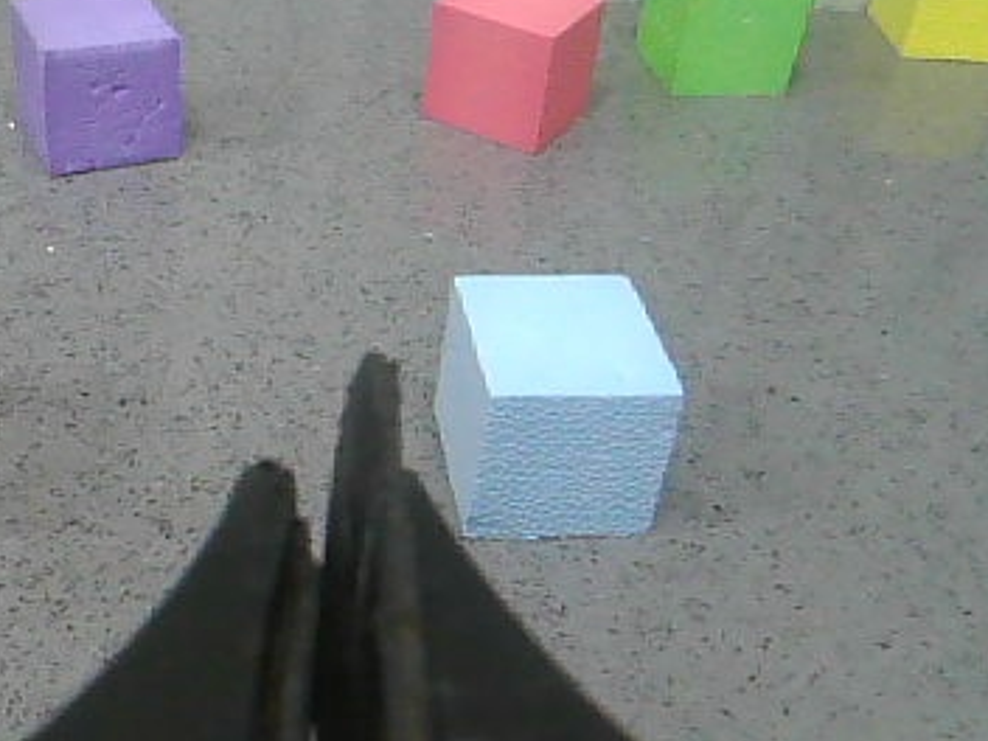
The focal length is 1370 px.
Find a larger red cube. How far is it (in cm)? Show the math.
Location: (515, 35)
Opposite edges: (432, 34), (591, 80)
Size in the image = √((591 − 432)² + (80 − 34)²) = 166 px
Real size ≈ 8.1 cm
Depth = focal length × real size / size in the image = 1370 × 8.1 / 166 = 66.8 cm
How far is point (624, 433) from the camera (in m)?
0.410
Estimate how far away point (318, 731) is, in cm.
10.8
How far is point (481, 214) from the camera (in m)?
0.589
